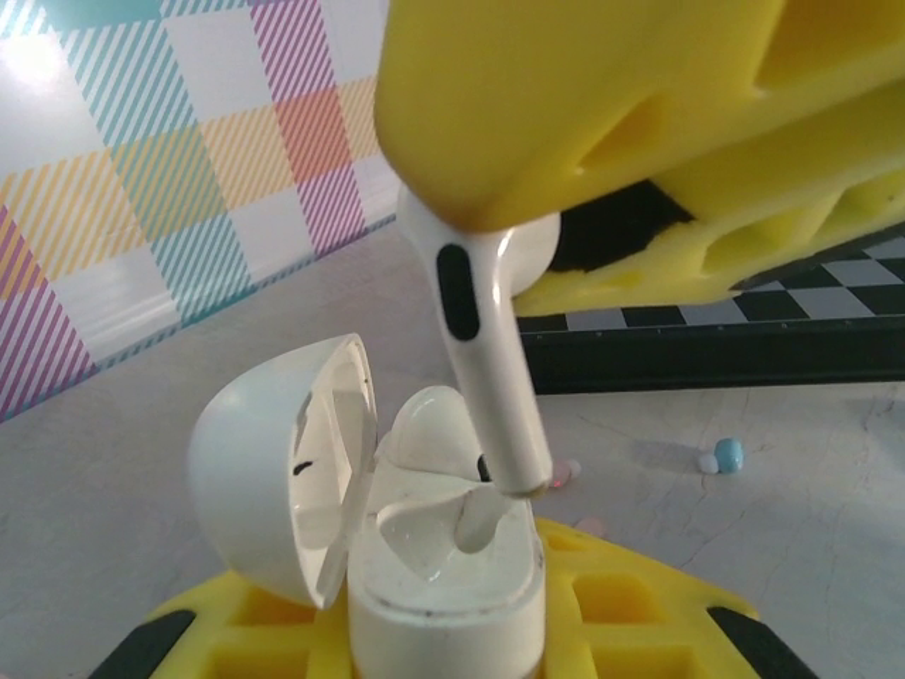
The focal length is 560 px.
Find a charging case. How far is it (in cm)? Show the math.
Position in the image: (325, 515)
Opposite edges: (230, 385), (543, 645)
Size in pixels = sqrt((543 - 230)**2 + (645 - 385)**2) = 407 px
Actual size ~ 4.2 cm
Distance = focal length * actual size / size in pixels = 560 * 4.2 / 407 = 5.8 cm
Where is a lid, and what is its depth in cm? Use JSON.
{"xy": [284, 442], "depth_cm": 5.3}
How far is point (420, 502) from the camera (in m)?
0.06
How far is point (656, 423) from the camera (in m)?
0.36
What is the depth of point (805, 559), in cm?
26.8
